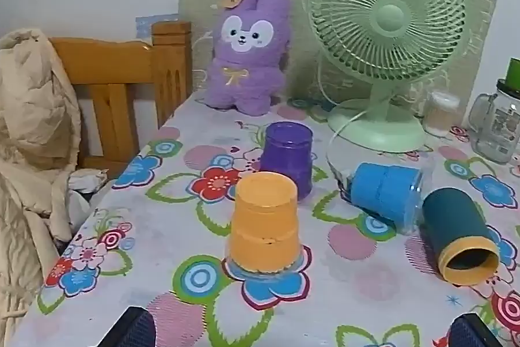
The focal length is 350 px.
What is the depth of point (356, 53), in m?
0.430
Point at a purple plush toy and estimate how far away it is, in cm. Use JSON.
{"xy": [252, 33], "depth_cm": 53.2}
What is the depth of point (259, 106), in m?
0.586
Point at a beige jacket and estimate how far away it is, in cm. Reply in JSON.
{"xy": [2, 189], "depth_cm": 37.9}
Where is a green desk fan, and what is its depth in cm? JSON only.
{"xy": [386, 0], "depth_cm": 37.0}
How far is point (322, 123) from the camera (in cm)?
59.7
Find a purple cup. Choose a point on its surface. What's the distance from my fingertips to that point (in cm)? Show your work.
Where the fingertips would meet: pixel (298, 301), depth ≈ 13.1 cm
Purple cup: pixel (287, 146), depth ≈ 37.3 cm
Ahead = object depth − fingertip depth = 37.3 − 13.1 = 24.2 cm
Right of the fingertips ≈ -1.2 cm
Down from the fingertips ≈ -10.1 cm
Straight-line distance = √(ahead² + right² + down²) = √(24.2² + (-1.2)² + (-10.1)²) = 26.3 cm
